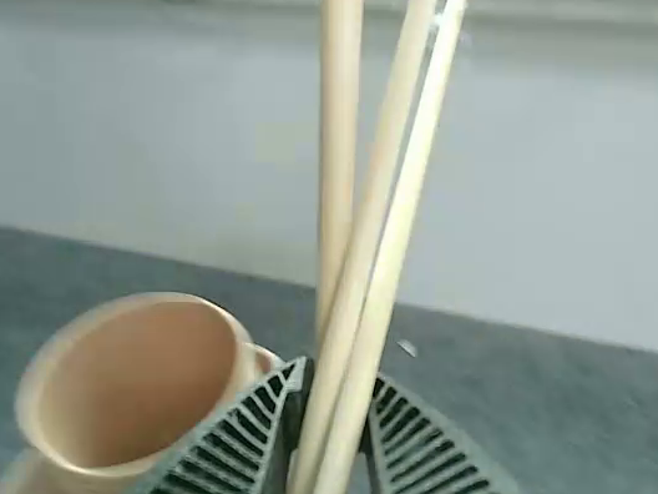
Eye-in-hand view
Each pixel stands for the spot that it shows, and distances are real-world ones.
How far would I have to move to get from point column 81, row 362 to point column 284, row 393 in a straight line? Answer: Close to 14.3 centimetres.
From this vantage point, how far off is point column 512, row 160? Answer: I'd say 39.5 centimetres.
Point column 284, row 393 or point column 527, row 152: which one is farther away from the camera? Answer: It would be point column 527, row 152.
